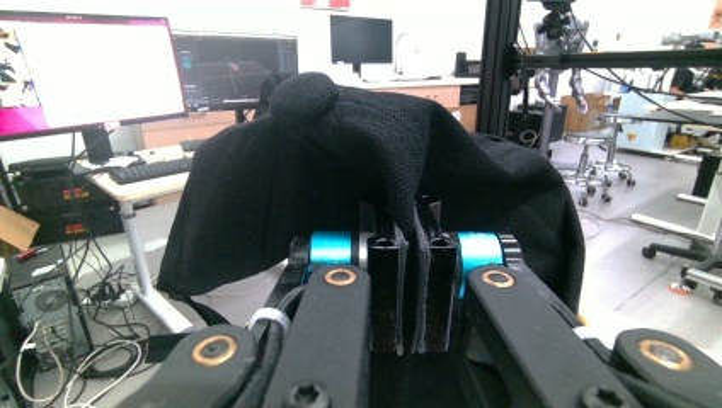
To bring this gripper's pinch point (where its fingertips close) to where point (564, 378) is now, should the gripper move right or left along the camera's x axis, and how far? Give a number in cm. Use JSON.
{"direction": "right", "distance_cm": 1.7}

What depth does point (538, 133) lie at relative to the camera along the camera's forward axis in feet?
11.853

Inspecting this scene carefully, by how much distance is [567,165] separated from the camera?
3.410m

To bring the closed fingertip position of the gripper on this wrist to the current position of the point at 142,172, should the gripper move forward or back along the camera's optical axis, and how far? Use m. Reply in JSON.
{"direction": "forward", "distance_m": 1.109}

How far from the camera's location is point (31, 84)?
111.9cm

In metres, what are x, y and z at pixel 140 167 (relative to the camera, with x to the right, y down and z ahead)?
(-0.755, -0.121, 1.264)

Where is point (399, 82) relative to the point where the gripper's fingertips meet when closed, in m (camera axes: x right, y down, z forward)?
(0.323, -1.014, 2.974)

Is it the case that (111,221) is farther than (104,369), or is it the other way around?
(111,221)

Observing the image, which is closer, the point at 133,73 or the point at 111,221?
the point at 133,73

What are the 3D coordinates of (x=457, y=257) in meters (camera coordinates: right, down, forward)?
(0.022, 0.012, 0.083)

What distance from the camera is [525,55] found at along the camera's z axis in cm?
111.6

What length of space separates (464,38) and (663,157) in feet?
8.761

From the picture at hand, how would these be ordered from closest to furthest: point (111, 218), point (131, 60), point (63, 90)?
point (63, 90), point (131, 60), point (111, 218)

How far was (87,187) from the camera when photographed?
2135 mm

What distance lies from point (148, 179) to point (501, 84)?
3.889 feet

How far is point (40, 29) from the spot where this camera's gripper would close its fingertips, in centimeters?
147.9

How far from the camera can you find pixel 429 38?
12.077ft

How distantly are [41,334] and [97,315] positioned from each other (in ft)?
1.116

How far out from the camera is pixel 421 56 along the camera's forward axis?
3671 millimetres

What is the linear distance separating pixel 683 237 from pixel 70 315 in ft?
10.212

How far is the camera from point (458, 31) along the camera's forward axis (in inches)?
151.87

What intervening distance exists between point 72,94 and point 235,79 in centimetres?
60.8

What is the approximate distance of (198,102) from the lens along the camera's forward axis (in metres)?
1.563

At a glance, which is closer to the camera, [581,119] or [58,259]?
[58,259]

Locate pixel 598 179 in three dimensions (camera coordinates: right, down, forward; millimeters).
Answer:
(2007, -194, 3075)

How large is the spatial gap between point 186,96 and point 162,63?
19.0cm

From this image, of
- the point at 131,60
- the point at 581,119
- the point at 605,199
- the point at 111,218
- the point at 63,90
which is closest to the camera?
the point at 63,90
